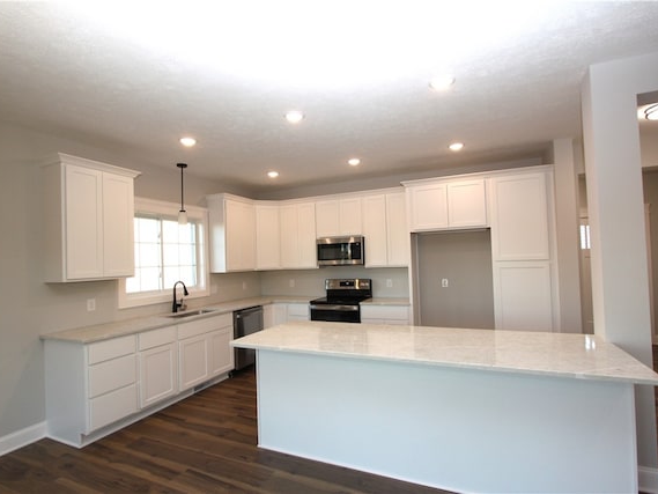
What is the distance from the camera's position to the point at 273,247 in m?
5.22

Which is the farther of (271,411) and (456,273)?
(456,273)

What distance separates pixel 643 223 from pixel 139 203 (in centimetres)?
435

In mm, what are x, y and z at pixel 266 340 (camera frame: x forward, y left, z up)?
(2428, 432, -650)

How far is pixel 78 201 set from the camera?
9.73ft

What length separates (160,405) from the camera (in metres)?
3.45

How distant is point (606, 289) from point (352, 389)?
5.59 feet

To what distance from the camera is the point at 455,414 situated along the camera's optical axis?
210cm

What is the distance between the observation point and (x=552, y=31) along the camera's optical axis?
1792 mm

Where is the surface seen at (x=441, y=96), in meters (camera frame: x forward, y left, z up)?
(2.49, -0.81, 1.08)

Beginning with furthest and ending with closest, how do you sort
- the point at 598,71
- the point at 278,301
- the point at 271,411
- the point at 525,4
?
the point at 278,301, the point at 271,411, the point at 598,71, the point at 525,4

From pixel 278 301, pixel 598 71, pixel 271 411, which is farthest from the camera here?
pixel 278 301

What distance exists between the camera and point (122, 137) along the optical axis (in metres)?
3.14

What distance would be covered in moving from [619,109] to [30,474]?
453cm

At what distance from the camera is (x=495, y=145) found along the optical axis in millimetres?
3650

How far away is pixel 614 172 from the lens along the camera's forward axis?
2.09m

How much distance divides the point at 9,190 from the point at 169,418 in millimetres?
2339

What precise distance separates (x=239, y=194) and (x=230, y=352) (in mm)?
2381

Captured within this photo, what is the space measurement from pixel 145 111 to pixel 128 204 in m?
1.11

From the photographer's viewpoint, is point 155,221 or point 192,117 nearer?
point 192,117

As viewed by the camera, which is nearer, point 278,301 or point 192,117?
point 192,117

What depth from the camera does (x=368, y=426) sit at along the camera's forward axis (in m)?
2.32

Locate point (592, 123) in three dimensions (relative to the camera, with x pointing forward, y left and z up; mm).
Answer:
(2144, -1644, 771)
